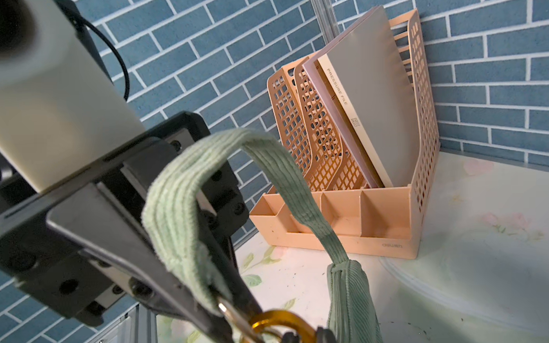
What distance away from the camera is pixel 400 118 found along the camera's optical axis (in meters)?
0.46

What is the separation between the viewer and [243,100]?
2.217 feet

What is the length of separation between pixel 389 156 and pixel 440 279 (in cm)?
18.8

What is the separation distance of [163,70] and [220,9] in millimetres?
175

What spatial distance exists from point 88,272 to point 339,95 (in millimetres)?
344

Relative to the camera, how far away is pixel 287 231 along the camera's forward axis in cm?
53.6

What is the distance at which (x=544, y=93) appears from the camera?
1.246ft

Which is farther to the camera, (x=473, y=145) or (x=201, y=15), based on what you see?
(x=201, y=15)

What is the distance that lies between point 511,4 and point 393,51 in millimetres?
172

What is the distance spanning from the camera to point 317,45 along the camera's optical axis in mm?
720

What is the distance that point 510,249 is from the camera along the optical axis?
337mm

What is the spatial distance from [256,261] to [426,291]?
1.166 ft

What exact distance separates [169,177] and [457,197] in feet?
1.71

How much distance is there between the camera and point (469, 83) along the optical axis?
0.47 meters

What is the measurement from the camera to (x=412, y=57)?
436mm

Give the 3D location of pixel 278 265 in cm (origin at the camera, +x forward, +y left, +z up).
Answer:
(54.7, -1.2, -18.6)

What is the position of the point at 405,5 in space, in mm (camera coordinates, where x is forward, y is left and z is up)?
(508, -255, 298)

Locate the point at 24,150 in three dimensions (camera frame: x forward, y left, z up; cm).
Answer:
(11.7, 9.8, 0.7)

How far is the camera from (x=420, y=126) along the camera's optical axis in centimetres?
46.0

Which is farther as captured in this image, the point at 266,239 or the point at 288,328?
the point at 266,239

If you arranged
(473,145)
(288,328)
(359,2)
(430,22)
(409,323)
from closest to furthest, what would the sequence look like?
(288,328), (409,323), (430,22), (473,145), (359,2)

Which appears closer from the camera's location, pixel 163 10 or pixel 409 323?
pixel 409 323

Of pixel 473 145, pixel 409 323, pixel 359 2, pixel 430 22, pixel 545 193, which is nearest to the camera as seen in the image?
pixel 409 323
